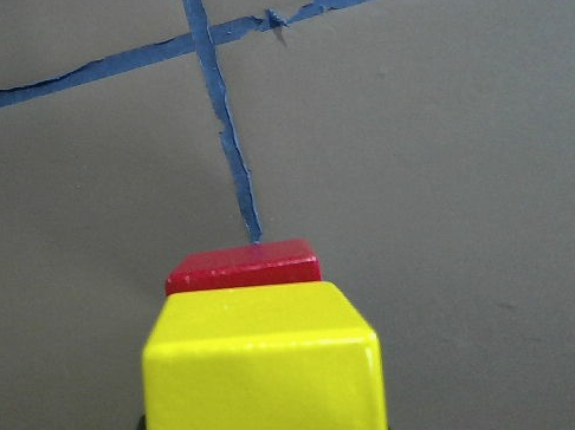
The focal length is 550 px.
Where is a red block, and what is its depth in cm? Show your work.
Position in the image: (280, 261)
Edge pixels: (172, 272), (317, 258)
Apparent span = √((317 - 172)² + (272 - 258)²) = 146 px
True span ≈ 4.6 cm
Depth = focal length × true span / apparent span = 550 × 4.6 / 146 = 17.3 cm
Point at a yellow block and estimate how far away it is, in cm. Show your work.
Position in the image: (278, 356)
Edge pixels: (143, 355), (379, 355)
Apparent span = 379 - 143 = 236 px
True span ≈ 5.1 cm
Depth = focal length × true span / apparent span = 550 × 5.1 / 236 = 11.9 cm
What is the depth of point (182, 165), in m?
0.277
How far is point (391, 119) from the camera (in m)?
0.271
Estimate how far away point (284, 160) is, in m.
0.274
